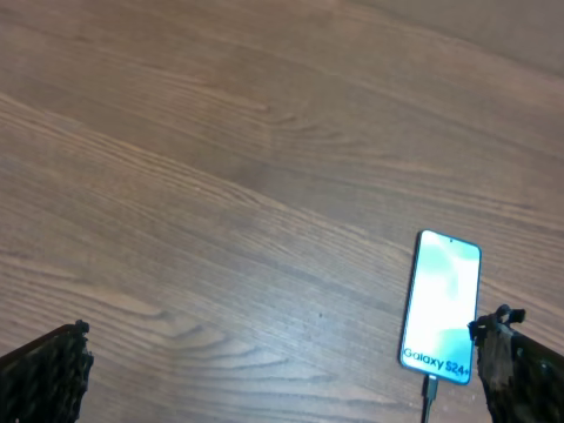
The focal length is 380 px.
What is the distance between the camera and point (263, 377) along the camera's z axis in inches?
14.65

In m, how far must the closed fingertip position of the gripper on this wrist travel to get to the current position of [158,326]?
0.32

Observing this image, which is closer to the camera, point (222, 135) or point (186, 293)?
point (186, 293)

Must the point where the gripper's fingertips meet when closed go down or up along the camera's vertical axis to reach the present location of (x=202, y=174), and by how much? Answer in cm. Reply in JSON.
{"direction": "up", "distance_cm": 7.7}

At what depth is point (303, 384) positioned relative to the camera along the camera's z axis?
0.38 m

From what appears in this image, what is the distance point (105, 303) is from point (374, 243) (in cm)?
29.6

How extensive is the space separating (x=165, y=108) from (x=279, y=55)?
0.18 meters

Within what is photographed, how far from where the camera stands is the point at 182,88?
0.49 metres

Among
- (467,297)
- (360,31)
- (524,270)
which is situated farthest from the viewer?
(360,31)

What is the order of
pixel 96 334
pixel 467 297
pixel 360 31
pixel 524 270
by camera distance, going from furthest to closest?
pixel 360 31 → pixel 524 270 → pixel 467 297 → pixel 96 334

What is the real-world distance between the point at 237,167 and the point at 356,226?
0.16 m

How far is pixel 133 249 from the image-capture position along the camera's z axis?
15.75 inches

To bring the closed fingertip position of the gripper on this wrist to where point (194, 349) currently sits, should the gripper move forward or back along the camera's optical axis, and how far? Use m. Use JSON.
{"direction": "forward", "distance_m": 0.278}

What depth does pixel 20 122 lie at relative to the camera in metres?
0.44

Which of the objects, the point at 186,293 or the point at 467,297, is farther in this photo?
the point at 467,297

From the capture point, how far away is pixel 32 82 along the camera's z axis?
0.46 metres

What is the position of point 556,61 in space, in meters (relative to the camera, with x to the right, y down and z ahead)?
(0.419, -0.229, 0.591)

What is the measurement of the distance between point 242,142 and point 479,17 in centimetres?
41.1

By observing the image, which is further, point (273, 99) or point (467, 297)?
point (273, 99)

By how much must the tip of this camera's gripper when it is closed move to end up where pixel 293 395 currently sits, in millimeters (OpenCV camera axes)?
(14, 145, 275)

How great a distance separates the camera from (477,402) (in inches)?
15.52

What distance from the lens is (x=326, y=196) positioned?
45.8 centimetres

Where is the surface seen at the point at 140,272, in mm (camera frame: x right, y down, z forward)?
(-148, 63, 393)

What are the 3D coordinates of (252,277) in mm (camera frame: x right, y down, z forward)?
(-32, 71, 408)

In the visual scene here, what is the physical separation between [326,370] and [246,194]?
0.21 metres

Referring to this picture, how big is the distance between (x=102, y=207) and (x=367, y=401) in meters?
0.34

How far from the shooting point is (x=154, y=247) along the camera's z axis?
1.328 ft
